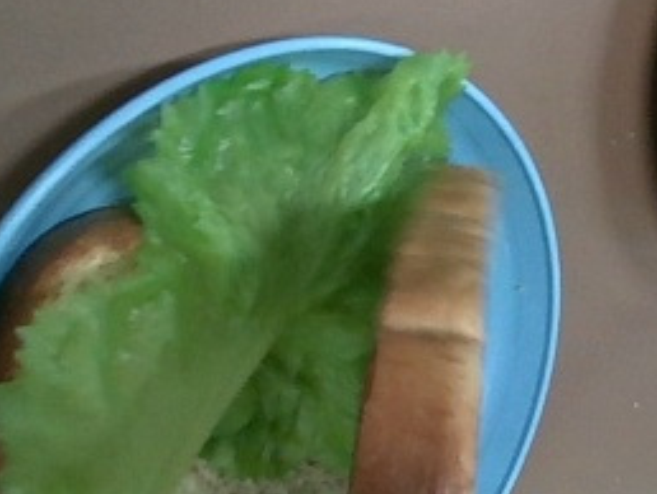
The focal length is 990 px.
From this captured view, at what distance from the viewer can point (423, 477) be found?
0.508 ft

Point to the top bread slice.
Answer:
[423,401]

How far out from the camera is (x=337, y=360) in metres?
0.257

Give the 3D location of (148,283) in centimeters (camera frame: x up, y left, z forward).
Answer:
(-0.8, 3.8, 22.6)

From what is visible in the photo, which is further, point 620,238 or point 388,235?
point 620,238

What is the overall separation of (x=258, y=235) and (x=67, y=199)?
0.043m

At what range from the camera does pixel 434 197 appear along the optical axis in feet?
0.651

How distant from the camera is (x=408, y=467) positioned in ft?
0.510

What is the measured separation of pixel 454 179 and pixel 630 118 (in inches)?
7.44

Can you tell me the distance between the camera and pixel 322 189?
0.246m

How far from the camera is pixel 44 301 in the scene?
22.3 centimetres

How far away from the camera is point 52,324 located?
0.216 meters

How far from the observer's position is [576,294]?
0.376 meters

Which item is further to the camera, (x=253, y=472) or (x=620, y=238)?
(x=620, y=238)

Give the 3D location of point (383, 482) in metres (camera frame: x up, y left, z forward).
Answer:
(-0.036, -0.009, 0.155)

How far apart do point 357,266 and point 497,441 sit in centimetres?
11.6

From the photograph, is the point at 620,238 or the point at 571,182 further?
the point at 620,238
